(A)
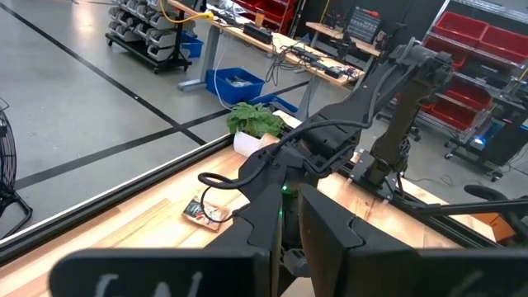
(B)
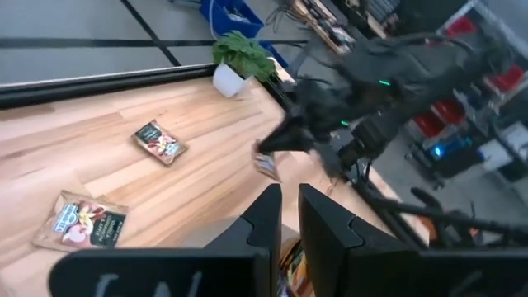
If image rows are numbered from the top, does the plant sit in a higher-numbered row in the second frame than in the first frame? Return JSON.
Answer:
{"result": "no"}
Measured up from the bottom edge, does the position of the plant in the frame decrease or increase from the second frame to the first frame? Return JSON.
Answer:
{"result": "decrease"}
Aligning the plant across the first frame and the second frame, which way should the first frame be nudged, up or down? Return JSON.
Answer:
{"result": "up"}
